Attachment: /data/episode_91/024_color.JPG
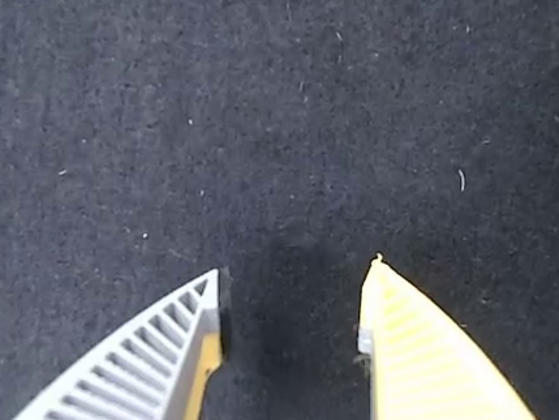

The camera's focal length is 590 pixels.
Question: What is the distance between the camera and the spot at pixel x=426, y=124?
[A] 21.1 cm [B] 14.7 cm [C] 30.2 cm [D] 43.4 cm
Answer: [B]

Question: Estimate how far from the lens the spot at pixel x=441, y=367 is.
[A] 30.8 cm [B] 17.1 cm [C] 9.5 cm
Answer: [C]

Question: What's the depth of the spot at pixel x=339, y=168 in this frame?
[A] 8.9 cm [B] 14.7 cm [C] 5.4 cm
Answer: [B]

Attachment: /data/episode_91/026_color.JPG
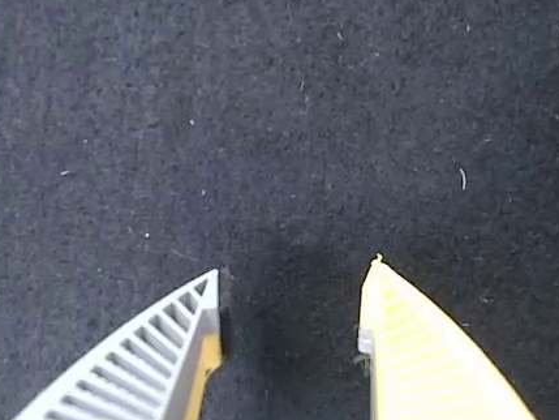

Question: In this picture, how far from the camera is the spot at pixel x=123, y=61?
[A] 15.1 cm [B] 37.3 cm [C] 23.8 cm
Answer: [A]

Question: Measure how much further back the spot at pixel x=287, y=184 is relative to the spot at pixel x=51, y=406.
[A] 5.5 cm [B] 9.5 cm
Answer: [A]

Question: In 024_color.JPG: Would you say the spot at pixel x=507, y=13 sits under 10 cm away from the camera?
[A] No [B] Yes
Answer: [A]

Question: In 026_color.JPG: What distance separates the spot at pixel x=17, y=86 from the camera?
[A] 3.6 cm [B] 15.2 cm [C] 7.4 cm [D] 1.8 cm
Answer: [B]

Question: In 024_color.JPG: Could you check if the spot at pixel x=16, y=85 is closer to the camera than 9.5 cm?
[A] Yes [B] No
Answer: [B]

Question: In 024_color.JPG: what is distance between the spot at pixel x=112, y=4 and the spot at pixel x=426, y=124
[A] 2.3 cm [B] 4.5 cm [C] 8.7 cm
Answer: [C]

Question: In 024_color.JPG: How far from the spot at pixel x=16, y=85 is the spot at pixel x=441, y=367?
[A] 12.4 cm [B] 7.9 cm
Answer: [A]

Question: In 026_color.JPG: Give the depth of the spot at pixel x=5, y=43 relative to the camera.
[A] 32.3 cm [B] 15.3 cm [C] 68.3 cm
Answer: [B]

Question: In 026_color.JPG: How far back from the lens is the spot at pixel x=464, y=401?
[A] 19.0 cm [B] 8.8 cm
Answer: [B]

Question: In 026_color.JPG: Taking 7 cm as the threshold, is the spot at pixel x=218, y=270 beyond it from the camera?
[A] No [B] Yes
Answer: [B]

